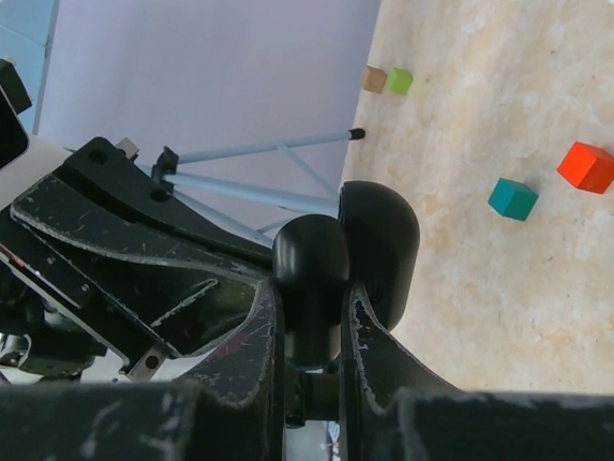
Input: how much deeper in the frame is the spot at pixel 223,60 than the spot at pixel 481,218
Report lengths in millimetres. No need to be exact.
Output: 342mm.
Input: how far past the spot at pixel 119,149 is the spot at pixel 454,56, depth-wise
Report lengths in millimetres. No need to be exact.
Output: Something like 292mm.
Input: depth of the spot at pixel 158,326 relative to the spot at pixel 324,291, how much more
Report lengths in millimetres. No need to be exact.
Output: My estimate is 82mm.
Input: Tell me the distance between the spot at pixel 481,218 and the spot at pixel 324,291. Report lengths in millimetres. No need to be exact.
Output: Roughly 354mm in a straight line.
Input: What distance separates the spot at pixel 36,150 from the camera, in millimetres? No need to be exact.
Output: Approximately 218mm.
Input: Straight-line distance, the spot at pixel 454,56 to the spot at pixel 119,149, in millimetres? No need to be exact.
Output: Straight line: 428mm.
